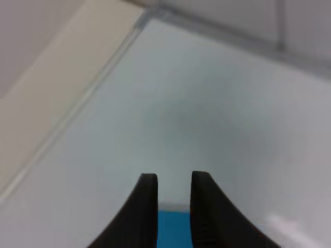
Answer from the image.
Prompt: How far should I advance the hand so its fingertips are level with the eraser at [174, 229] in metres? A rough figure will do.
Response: 0.20 m

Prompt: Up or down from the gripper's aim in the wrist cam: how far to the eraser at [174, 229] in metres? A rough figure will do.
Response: 0.19 m down

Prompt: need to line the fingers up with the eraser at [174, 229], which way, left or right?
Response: right

